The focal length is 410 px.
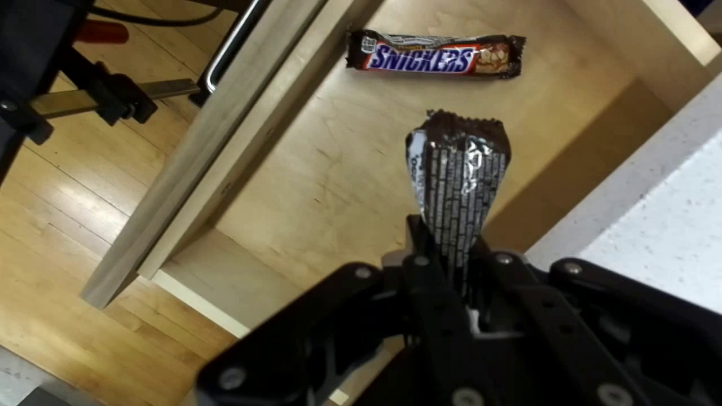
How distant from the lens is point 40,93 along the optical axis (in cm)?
28.5

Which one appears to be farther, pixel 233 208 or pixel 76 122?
pixel 76 122

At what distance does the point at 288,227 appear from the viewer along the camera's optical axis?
39.5 cm

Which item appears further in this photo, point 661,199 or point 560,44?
point 560,44

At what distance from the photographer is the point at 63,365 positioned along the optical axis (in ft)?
4.496

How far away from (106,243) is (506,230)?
3.937 ft

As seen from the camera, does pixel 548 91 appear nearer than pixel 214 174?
No

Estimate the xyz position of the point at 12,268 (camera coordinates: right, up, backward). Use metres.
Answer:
(-1.063, -0.197, -1.253)

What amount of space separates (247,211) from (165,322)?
1.079m

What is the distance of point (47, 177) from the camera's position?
1.148 metres

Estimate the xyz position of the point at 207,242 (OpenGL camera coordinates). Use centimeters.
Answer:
(-14.4, -3.6, -38.3)

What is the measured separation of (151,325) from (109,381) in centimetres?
30.1

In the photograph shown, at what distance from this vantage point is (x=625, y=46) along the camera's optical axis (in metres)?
0.301

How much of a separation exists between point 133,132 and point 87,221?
316mm

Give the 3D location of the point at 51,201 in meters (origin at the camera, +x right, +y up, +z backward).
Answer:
(-0.883, 0.006, -1.170)

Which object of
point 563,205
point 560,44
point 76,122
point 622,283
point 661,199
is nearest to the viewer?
point 622,283

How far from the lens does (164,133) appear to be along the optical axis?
107.6 centimetres

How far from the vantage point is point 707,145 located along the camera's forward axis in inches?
7.95

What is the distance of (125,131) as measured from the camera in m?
1.085

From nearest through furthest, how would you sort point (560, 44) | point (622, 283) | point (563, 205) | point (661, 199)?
point (622, 283)
point (661, 199)
point (560, 44)
point (563, 205)

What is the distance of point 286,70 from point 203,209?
0.119 metres

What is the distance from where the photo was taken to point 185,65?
3.315 ft

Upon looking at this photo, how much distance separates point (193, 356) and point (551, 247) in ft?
4.374
